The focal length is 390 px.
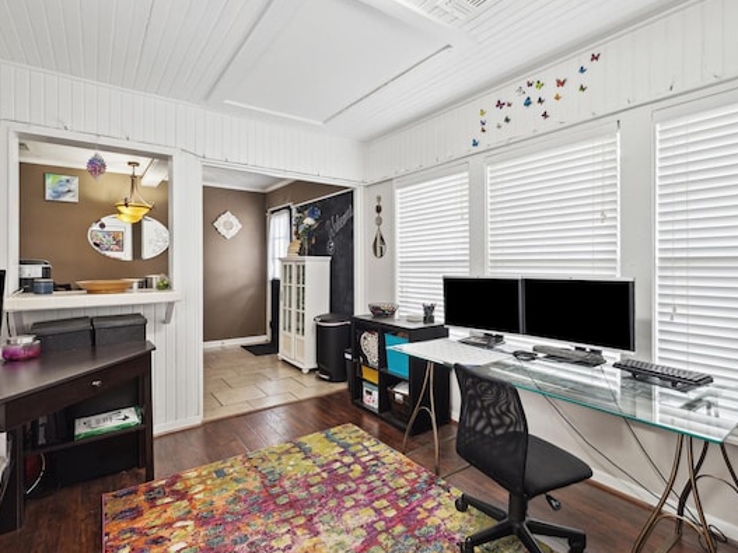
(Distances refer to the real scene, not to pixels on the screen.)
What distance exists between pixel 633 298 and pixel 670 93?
110cm

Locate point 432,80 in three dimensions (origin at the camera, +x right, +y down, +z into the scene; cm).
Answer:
(46, -143, 284)

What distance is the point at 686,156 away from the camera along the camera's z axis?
2021 mm

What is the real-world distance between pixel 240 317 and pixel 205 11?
5.15 meters

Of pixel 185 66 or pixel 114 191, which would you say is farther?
pixel 114 191

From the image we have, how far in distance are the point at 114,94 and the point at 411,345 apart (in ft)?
9.57

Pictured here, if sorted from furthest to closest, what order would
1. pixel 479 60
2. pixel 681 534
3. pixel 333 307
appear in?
pixel 333 307
pixel 479 60
pixel 681 534

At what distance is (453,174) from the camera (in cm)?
333

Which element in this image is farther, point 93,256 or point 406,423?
point 93,256

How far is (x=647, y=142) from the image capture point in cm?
215

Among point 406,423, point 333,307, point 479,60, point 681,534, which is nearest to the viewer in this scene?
point 681,534

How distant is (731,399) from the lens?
5.38ft

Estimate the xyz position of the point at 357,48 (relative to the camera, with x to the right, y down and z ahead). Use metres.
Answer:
(-0.07, -1.43, 2.42)

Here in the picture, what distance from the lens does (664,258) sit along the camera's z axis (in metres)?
2.10

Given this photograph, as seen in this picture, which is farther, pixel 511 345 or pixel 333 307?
pixel 333 307

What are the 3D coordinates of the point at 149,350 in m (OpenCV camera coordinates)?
(-1.37, 0.46, 2.42)

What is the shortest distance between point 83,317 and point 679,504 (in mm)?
3679

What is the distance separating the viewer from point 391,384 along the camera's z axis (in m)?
3.49

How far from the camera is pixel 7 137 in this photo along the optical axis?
2554 millimetres

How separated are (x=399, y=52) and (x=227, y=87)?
52.9 inches

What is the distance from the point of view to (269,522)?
2.02m

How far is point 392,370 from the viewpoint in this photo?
3341 mm

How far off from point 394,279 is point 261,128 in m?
1.94
